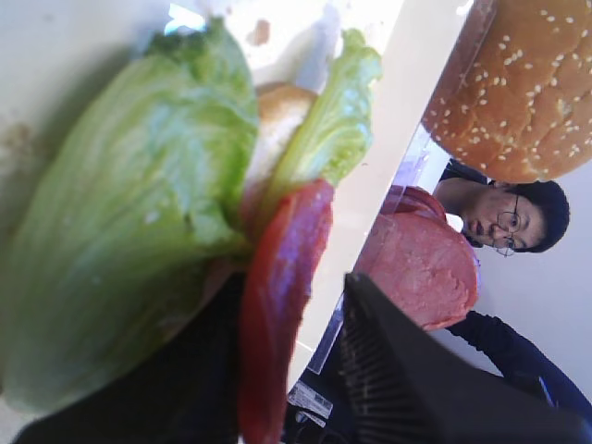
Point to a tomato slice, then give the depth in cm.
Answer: (278, 315), 9.9 centimetres
